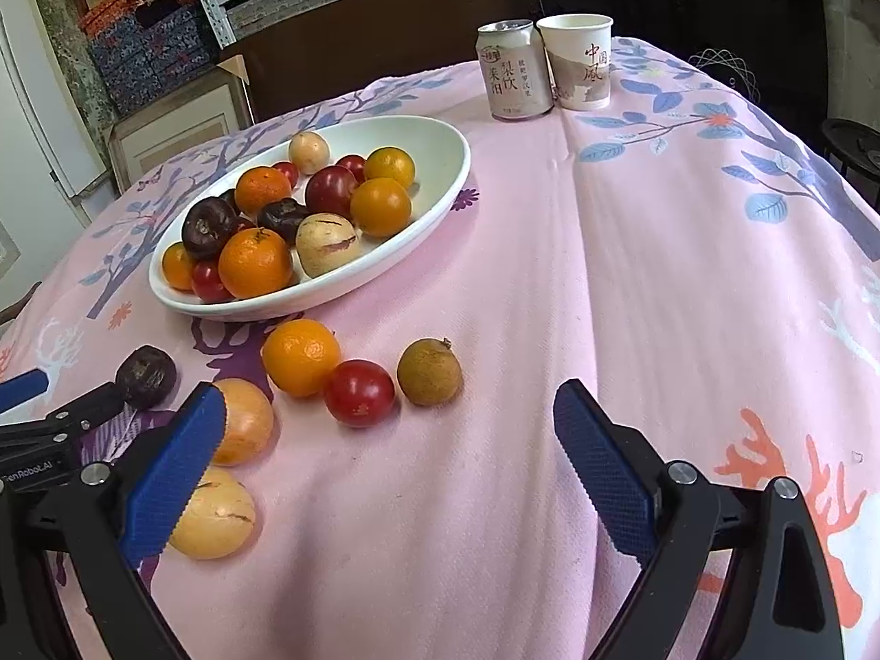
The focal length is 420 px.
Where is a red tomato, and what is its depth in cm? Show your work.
Position in the image: (360, 393)
Edges: (326, 382), (392, 404)
Apparent size = √((392 - 326)² + (404 - 382)²) = 70 px
Actual size ≈ 2.9 cm
Depth = focal length × actual size / apparent size = 420 × 2.9 / 70 = 17.4 cm
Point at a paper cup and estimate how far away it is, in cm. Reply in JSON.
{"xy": [578, 39], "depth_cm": 30.0}
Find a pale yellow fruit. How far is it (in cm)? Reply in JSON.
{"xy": [215, 522], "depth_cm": 13.1}
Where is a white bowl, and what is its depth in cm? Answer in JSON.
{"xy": [436, 145], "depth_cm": 32.2}
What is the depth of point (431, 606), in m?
0.108
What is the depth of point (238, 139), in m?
0.593
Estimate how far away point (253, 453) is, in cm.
17.1
